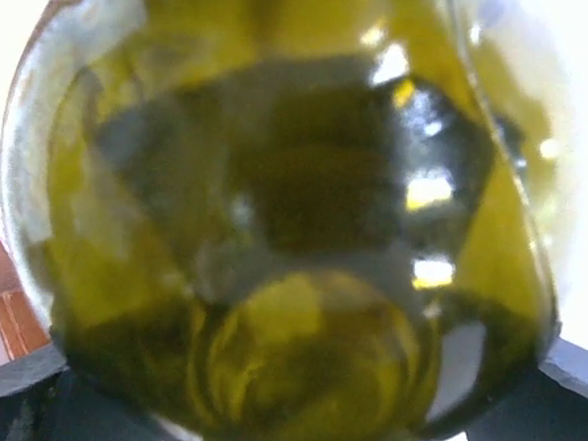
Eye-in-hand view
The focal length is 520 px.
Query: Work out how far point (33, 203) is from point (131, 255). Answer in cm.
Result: 1.8 centimeters
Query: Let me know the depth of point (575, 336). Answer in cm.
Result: 42.1 centimeters
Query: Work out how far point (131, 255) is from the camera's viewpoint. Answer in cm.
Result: 7.1 centimeters
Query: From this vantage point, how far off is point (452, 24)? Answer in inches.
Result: 2.6 inches
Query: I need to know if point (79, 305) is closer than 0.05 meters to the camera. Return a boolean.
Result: false
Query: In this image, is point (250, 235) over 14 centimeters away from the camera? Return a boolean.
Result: false
